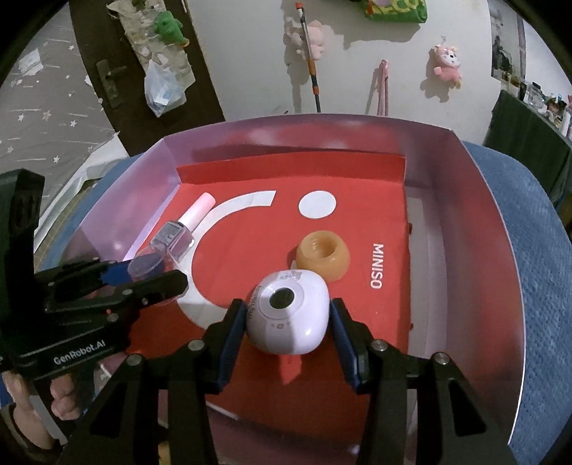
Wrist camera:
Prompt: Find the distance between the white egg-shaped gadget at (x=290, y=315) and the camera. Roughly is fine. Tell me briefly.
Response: About 4in.

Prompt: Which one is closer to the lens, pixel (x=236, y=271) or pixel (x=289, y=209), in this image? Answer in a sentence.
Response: The closer one is pixel (x=236, y=271).

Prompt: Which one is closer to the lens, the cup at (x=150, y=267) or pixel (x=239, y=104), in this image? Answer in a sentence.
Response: The cup at (x=150, y=267) is closer.

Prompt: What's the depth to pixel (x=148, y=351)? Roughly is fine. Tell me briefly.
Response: 5in, roughly.

